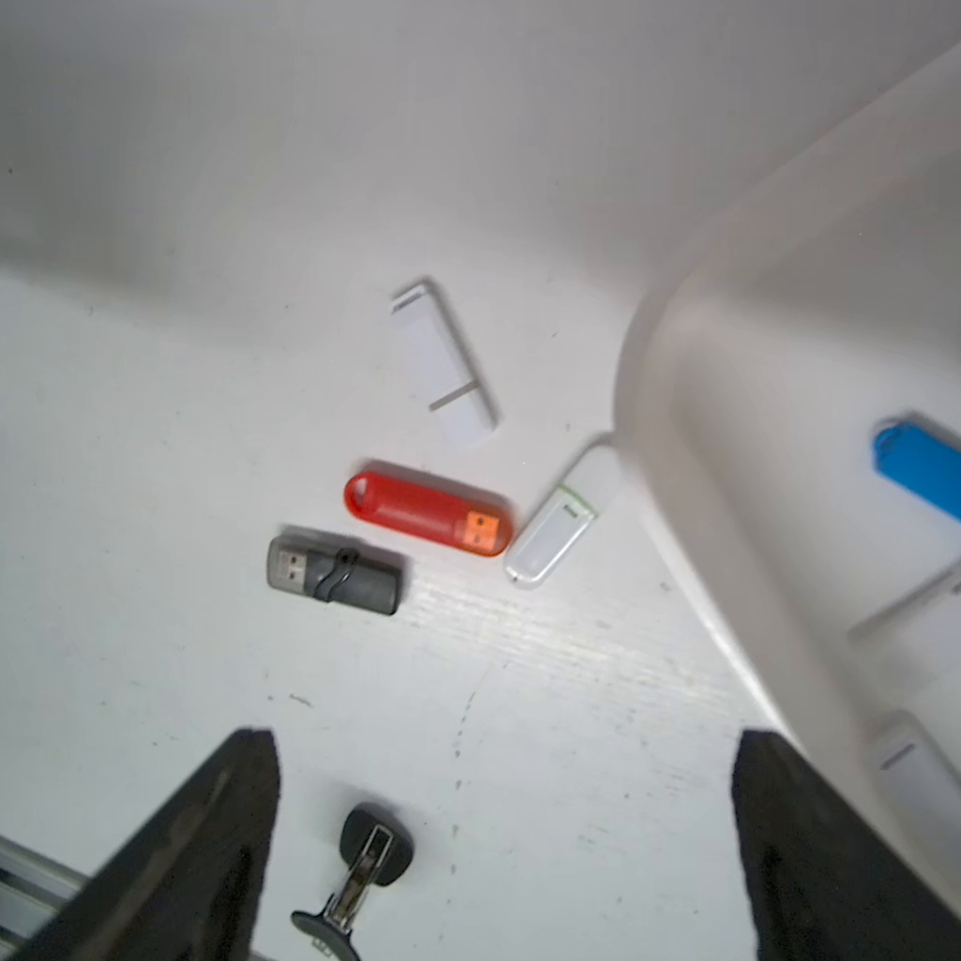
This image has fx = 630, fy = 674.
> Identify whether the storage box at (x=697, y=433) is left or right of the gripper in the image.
right
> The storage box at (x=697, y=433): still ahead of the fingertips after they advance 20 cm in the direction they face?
no
